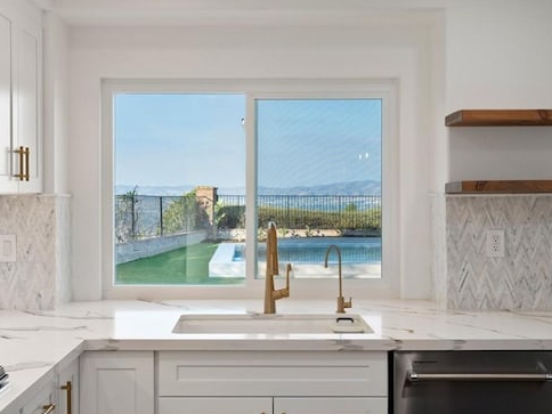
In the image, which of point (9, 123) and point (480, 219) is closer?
point (9, 123)

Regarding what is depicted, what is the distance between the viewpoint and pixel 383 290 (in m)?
3.22

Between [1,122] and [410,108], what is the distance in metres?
1.84

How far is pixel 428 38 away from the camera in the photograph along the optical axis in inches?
123

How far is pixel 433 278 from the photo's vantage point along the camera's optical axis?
3.11 m

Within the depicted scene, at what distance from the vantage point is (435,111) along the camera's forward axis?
3.04m

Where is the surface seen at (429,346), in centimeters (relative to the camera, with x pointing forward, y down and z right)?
(238, 51, 56)

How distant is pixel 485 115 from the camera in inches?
105

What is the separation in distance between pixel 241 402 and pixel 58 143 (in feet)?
4.73

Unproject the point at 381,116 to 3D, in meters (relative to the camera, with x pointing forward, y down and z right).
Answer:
(3.21, -0.45, 0.52)

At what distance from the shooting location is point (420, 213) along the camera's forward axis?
3157mm

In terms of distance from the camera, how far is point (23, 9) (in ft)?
8.50

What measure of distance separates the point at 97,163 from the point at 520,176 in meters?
1.96

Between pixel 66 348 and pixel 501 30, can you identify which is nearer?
pixel 66 348

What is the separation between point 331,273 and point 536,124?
3.81 feet

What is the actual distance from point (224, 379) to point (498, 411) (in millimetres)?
1014

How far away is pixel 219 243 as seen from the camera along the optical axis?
10.6 feet

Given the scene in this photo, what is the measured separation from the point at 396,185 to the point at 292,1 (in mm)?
1020

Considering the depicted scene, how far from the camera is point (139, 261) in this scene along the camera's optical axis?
3222 millimetres

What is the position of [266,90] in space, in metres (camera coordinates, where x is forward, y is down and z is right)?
(3.18, -0.57, -0.05)

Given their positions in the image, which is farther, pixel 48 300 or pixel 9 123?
pixel 48 300
